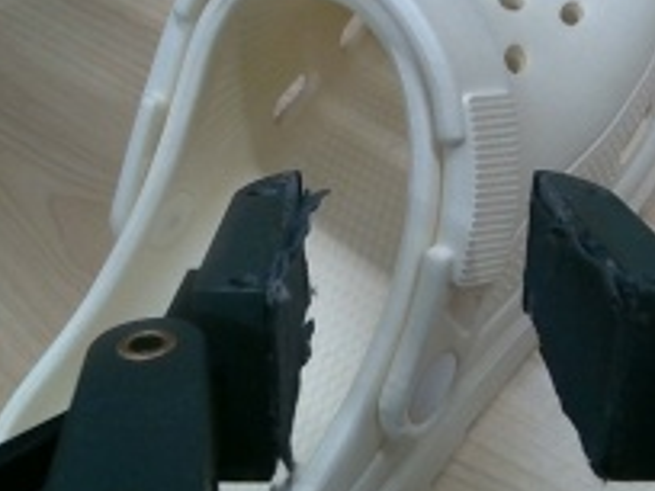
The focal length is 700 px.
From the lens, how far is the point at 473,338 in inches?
5.77

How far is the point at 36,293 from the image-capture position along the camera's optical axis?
0.245 m

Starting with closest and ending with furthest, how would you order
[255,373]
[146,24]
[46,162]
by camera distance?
[255,373] → [46,162] → [146,24]

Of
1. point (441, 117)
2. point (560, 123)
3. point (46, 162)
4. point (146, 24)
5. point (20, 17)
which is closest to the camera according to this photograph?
point (441, 117)

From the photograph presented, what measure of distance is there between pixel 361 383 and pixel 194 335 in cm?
6.7

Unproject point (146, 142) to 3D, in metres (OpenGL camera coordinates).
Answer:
(-0.043, 0.025, -0.168)

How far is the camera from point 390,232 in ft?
0.720

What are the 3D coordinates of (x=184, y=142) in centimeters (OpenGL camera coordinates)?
(-3.4, 2.5, -16.7)

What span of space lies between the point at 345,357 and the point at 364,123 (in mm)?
83

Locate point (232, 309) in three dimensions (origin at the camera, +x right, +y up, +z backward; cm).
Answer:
(-1.0, -0.7, -7.5)

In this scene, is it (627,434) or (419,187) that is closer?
(627,434)

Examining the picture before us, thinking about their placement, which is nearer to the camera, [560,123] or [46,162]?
[560,123]

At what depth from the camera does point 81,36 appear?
0.302 meters

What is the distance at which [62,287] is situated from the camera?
24.3 centimetres

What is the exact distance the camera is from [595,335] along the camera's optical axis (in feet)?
0.258

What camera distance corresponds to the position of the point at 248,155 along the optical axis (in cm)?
19.6

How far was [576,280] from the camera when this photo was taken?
0.273ft

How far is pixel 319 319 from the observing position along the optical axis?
212 millimetres

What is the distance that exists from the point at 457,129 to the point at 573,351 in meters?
0.053

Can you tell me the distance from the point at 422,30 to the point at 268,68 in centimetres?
6.4

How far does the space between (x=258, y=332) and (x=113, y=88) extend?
0.233 meters

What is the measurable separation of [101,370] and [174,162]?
0.345 ft
